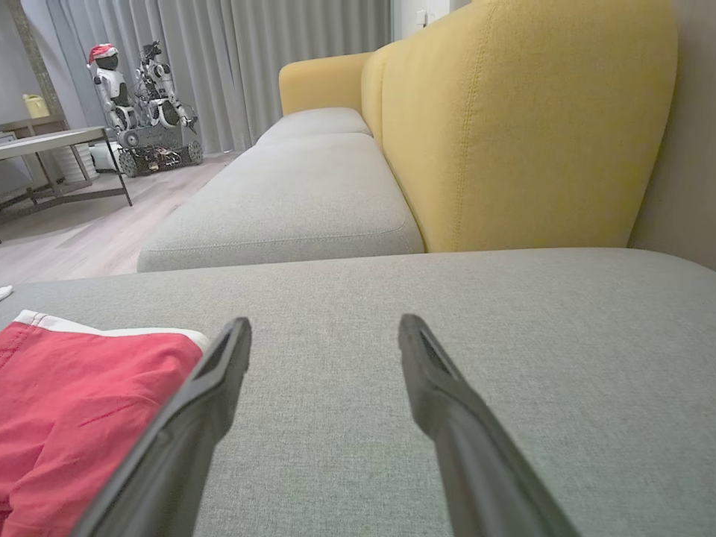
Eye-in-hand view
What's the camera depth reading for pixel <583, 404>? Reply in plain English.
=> Roughly 0.255 meters.
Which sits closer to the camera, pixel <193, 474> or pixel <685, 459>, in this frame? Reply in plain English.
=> It's pixel <193, 474>.
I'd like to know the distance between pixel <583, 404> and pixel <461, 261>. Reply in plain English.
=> Around 0.237 meters, point to point.
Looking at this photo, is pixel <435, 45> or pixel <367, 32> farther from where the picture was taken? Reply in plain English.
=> Pixel <367, 32> is further away.
